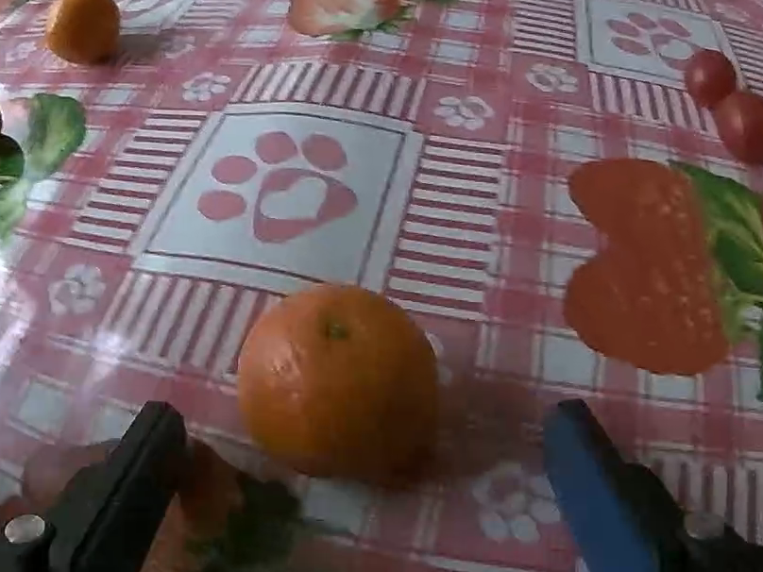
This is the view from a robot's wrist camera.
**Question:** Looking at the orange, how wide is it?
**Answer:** 0.039 m

